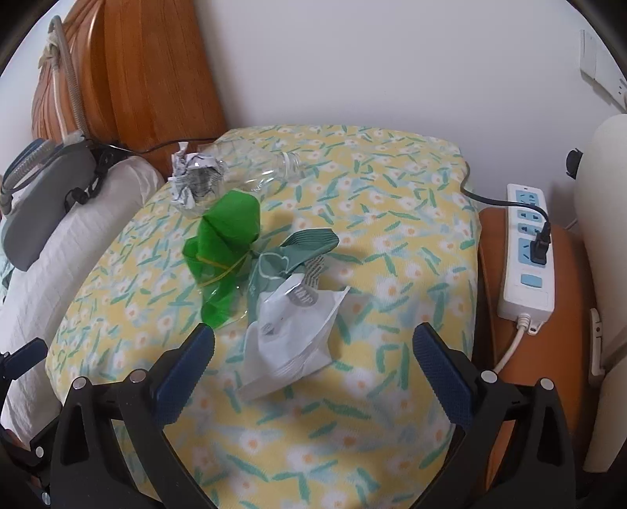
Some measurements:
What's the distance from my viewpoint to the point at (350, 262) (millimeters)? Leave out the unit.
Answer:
182
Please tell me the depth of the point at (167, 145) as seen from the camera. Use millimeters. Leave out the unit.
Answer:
309
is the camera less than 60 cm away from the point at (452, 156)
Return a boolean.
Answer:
True
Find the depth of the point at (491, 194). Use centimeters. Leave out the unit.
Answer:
33.5
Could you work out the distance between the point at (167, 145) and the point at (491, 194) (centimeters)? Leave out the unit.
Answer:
56.1
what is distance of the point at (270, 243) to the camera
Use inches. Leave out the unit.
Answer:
8.1
